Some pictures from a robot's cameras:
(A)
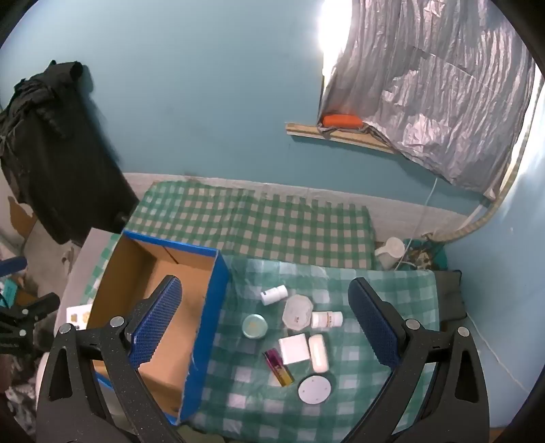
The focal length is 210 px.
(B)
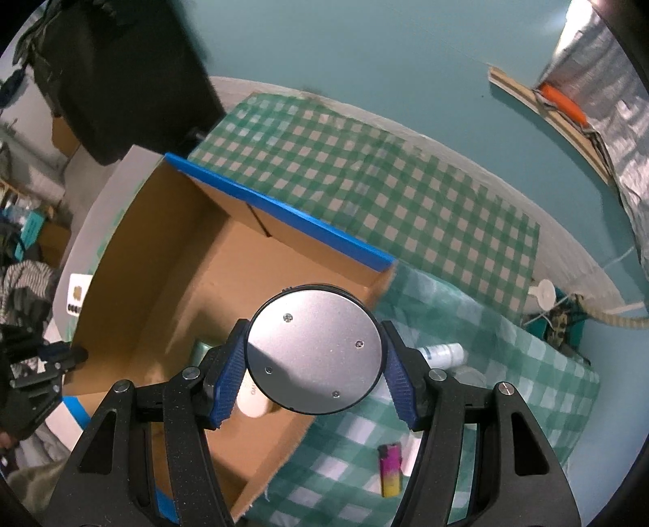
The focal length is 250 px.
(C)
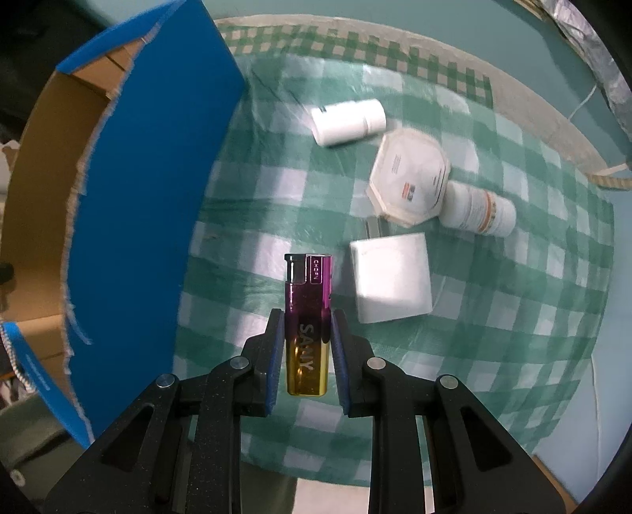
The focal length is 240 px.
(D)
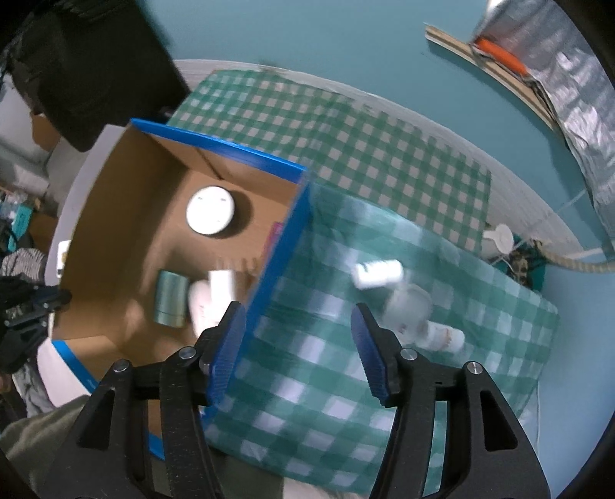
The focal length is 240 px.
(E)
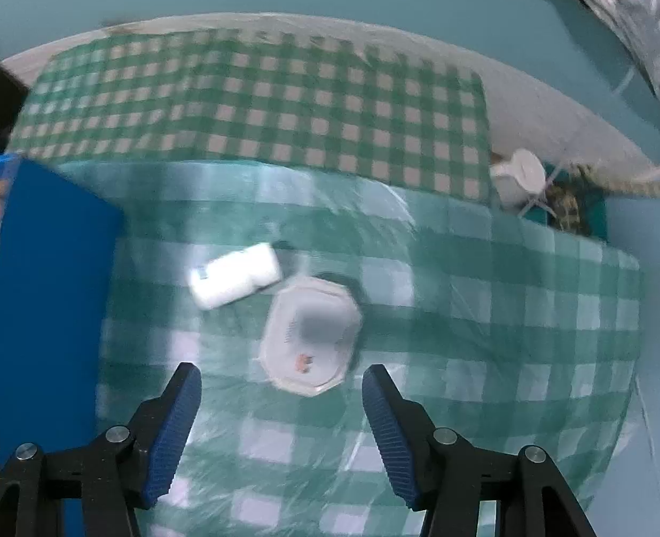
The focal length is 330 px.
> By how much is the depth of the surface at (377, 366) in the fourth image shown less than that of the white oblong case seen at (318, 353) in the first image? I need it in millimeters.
223
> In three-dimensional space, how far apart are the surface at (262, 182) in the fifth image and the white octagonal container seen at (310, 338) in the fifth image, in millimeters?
106
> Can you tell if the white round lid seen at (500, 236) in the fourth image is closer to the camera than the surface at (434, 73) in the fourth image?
No.
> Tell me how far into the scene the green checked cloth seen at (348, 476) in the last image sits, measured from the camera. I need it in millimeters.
195
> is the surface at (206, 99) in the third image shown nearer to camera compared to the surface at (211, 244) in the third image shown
Yes.
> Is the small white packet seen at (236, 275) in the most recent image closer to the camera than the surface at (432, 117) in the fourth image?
Yes.
